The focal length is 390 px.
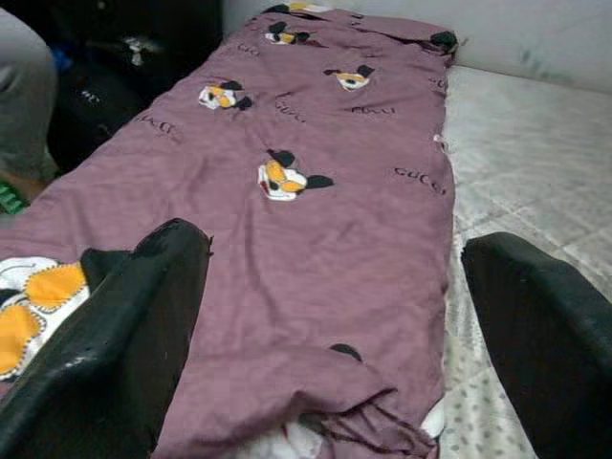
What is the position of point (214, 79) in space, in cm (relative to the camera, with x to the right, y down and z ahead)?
(-21.1, -34.3, 91.6)

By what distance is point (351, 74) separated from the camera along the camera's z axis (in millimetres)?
988

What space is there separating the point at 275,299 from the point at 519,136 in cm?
74.2

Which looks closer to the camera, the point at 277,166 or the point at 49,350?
the point at 49,350

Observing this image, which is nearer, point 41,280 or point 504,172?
point 41,280

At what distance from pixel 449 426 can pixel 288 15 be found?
46.00 inches

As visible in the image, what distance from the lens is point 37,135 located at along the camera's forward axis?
0.945 metres

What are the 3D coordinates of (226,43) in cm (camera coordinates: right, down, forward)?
(-21.9, -50.7, 108.6)

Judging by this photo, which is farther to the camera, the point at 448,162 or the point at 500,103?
the point at 500,103

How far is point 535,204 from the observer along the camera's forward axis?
0.710 meters

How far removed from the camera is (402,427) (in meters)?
0.321

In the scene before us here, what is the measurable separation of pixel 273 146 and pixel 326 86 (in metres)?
0.296

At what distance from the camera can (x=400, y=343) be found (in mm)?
430

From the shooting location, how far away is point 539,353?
0.071m

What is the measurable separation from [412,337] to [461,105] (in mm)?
761

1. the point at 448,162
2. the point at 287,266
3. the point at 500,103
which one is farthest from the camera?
the point at 500,103

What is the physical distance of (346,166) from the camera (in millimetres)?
701

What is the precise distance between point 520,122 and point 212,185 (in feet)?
2.529

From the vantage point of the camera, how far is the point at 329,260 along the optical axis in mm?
532

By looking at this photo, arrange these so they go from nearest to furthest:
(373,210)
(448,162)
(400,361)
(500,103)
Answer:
(400,361) → (373,210) → (448,162) → (500,103)

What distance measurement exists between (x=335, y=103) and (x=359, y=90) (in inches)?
3.66

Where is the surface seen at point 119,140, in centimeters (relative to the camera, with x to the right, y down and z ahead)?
(-34.2, -15.9, 72.0)

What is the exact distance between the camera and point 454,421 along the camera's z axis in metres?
0.410
